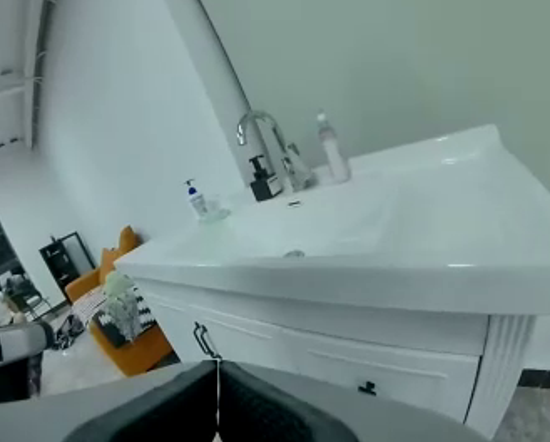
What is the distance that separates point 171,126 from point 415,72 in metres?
0.934

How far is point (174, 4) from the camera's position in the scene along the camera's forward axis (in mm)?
778

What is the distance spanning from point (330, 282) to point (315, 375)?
0.892 ft

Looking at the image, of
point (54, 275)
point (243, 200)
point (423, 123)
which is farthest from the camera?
point (54, 275)

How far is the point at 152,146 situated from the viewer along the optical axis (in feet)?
3.780

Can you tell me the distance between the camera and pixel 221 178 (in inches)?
39.26

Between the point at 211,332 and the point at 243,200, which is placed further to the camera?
the point at 243,200

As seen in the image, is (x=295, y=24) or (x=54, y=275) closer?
(x=295, y=24)

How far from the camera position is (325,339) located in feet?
1.171

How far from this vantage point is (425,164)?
0.555 metres

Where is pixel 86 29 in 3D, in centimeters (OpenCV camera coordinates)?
(-105.4, -118.5, 104.3)

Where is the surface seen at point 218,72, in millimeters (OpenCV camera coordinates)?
(-203, -585, 902)

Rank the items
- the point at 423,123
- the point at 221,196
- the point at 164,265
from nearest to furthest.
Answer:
the point at 164,265 < the point at 423,123 < the point at 221,196

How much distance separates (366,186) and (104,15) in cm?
149.1

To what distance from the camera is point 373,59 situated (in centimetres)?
70.1

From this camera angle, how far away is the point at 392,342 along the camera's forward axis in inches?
11.37

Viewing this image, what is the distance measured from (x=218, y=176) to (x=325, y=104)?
48.7 cm

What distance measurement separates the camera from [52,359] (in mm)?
1618

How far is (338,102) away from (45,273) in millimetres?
4334

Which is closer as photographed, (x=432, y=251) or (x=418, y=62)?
(x=432, y=251)

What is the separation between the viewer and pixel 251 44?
861 mm

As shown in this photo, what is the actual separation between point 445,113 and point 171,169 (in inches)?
43.86

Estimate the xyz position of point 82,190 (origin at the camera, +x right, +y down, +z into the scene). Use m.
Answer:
(-1.970, -0.356, 2.141)
